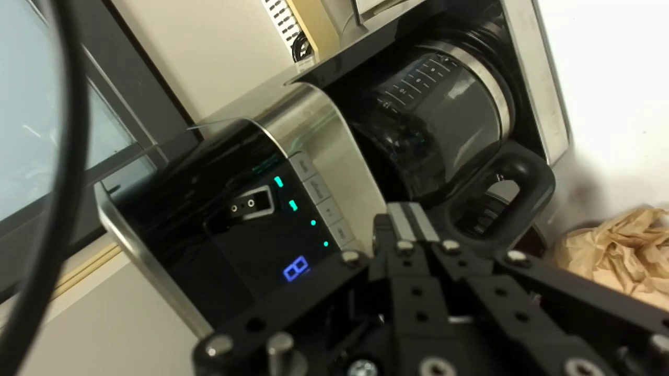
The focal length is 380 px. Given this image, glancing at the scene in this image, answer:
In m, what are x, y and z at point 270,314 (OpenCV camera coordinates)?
(-0.016, 0.031, 0.095)

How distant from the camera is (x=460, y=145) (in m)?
0.31

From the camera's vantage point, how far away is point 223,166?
0.20 metres

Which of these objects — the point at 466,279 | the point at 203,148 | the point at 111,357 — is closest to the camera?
the point at 466,279

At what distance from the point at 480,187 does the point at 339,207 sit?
0.509 feet

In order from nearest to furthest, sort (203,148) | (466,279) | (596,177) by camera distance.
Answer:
(466,279)
(203,148)
(596,177)

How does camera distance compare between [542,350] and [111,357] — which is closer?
[542,350]

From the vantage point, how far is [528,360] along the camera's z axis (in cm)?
7.6

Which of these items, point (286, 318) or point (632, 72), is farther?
point (632, 72)

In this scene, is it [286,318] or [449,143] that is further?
[449,143]

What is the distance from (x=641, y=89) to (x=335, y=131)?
0.26 metres

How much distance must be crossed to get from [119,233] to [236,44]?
50.1 cm

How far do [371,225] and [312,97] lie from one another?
87mm

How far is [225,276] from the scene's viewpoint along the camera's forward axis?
20.0 centimetres

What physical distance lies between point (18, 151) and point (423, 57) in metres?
0.59

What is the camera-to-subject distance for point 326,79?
11.98 inches

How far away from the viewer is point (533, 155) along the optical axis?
13.11 inches

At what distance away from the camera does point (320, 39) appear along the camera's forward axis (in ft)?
1.94

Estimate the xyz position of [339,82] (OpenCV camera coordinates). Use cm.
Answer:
(0.3, -9.0, 32.2)

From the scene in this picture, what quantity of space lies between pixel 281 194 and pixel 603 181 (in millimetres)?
321

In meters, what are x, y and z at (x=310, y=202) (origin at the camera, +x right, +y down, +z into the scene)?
(-0.014, 0.008, 0.218)

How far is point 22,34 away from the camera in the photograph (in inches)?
21.25

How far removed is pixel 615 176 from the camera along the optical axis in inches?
13.88
